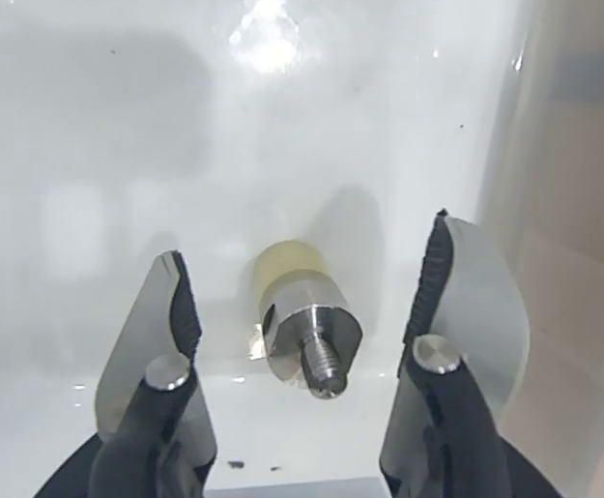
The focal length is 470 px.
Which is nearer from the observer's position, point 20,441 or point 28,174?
point 28,174

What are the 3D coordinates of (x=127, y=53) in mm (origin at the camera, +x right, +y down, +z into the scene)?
(-49, -54, 128)

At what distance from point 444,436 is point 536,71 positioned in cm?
12.2

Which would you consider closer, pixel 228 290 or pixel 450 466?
pixel 450 466

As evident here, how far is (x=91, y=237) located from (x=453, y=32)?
129 millimetres

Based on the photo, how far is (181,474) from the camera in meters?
0.08

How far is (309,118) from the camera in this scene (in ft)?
0.47

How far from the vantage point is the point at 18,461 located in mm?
168

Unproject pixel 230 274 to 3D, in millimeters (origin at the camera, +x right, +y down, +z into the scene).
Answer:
(-25, 9, 156)

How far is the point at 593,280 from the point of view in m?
0.12

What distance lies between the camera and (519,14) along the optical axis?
0.14 metres

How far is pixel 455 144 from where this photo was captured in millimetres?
153

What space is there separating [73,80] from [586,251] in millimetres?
149

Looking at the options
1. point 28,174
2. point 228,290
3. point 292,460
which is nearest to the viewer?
point 28,174

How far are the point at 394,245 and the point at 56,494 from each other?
121 mm

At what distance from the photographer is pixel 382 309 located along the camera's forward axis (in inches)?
6.76

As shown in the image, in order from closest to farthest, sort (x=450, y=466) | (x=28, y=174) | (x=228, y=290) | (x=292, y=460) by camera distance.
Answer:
(x=450, y=466)
(x=28, y=174)
(x=228, y=290)
(x=292, y=460)

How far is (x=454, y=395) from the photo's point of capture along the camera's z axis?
80 mm

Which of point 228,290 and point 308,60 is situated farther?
point 228,290

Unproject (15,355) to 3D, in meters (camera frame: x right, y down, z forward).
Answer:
(-0.096, 0.035, 0.154)

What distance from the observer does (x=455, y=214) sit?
0.16 meters

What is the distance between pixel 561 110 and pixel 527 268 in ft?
0.16
